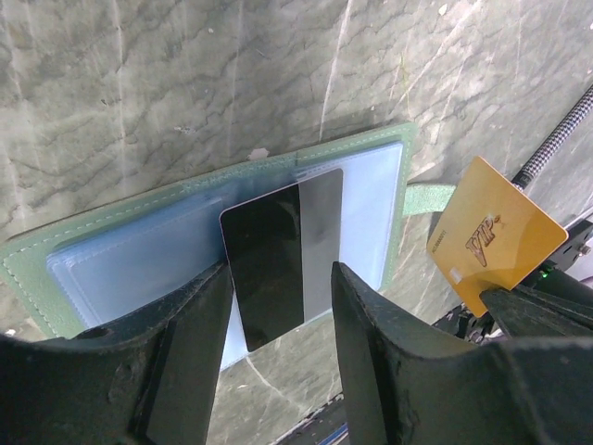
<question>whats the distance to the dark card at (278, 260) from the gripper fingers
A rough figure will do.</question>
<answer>approx 1 cm</answer>
